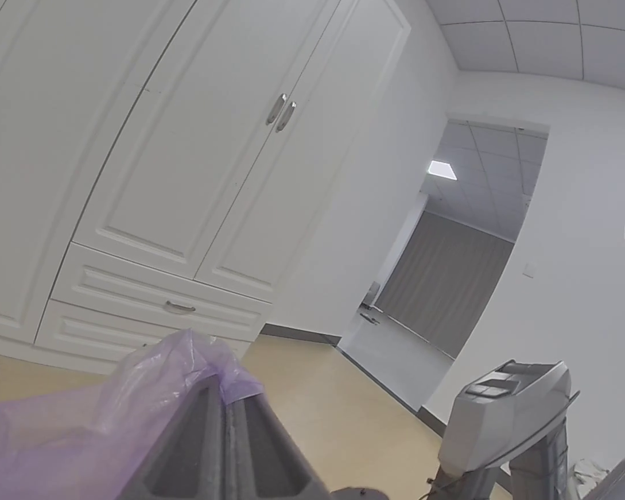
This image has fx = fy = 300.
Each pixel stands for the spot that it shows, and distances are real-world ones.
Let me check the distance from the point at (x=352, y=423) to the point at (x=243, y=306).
approx 101.4 centimeters
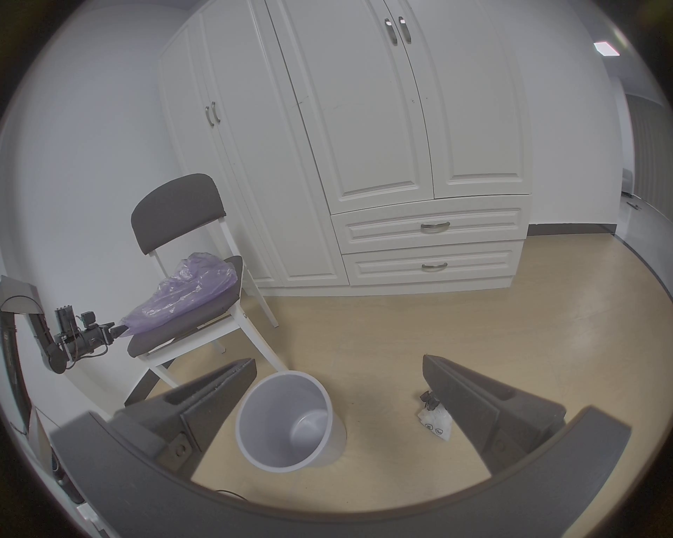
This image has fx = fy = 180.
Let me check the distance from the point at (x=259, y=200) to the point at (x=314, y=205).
approx 27.5 centimeters
